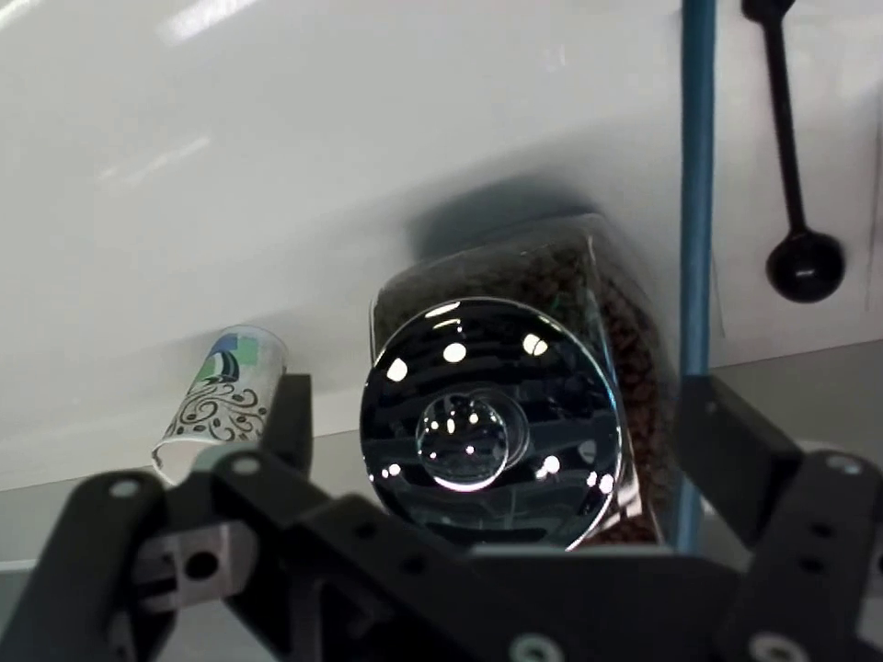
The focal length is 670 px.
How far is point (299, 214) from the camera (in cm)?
43.4
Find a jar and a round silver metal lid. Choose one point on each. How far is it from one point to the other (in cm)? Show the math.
Jar: pixel (520, 392), depth ≈ 29.8 cm
Round silver metal lid: pixel (487, 416), depth ≈ 29.5 cm
Difference across the image ≈ 1.8 cm
Depth difference = 29.8 - 29.5 = 0.3 cm
Straight-line distance = √(difference across the image² + depth difference²) = √(1.8² + 0.3²) = 1.8 cm
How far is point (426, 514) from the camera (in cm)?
32.1
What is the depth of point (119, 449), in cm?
72.6
